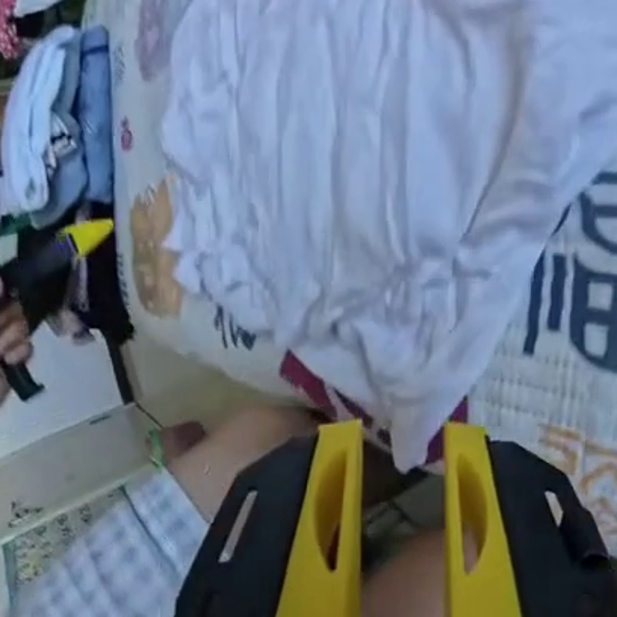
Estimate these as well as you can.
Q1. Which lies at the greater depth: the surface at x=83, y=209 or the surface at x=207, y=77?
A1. surface at x=83, y=209

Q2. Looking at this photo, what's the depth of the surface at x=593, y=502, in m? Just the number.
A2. 0.13

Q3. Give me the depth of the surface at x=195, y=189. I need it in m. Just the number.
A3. 0.34

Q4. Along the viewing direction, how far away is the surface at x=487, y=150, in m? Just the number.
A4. 0.15

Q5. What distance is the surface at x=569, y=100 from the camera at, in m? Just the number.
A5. 0.12

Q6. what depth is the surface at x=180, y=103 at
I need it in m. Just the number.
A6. 0.34

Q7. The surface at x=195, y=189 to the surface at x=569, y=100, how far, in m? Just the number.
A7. 0.28

